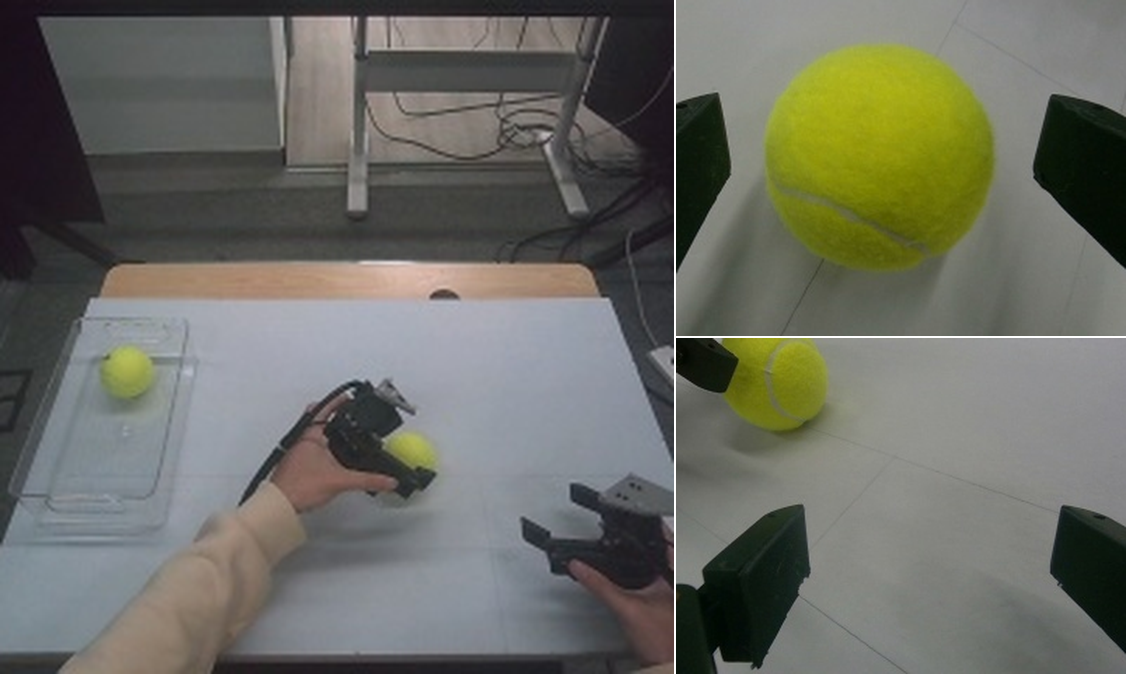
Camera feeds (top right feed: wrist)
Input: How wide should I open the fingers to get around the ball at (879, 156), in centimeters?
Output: 6.0 centimeters
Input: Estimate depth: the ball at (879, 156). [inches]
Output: 3.0 inches
